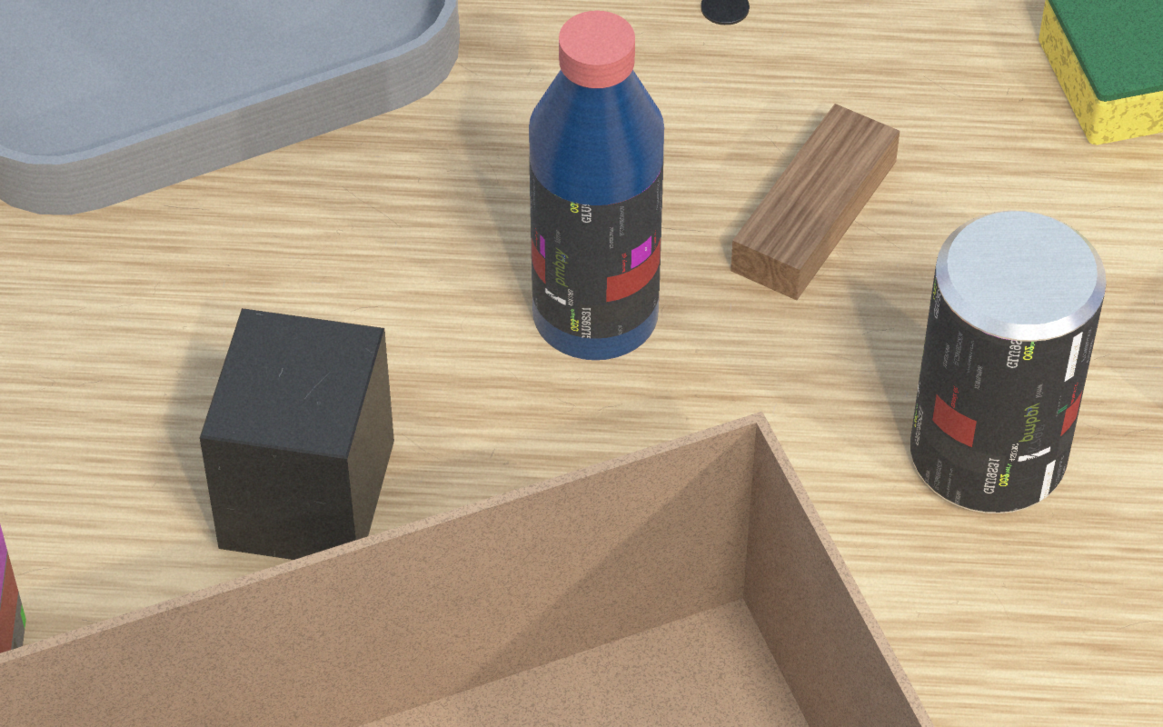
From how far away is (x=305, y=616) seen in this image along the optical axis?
106.5 centimetres

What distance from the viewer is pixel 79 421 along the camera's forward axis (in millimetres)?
1233

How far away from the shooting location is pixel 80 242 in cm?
129.6

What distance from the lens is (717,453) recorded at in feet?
3.568

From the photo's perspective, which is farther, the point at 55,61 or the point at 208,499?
the point at 55,61

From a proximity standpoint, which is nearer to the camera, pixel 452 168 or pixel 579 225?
pixel 579 225

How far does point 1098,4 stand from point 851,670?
1.371 feet

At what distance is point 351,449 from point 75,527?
0.142 m

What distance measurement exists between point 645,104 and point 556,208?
0.058 metres

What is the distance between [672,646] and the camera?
1159mm

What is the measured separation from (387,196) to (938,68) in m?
0.267

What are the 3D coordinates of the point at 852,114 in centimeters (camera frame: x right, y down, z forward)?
(12.3, -11.3, 131.6)

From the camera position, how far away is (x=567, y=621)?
3.727 ft

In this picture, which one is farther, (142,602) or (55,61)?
(55,61)

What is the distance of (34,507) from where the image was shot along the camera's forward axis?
3.954ft

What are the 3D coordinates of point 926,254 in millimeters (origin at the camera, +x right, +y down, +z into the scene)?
(153, -48, 1291)

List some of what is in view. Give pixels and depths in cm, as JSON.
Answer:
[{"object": "bottle", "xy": [596, 195], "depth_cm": 117.1}, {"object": "block", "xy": [297, 434], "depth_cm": 113.2}]

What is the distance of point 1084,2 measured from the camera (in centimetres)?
134.0
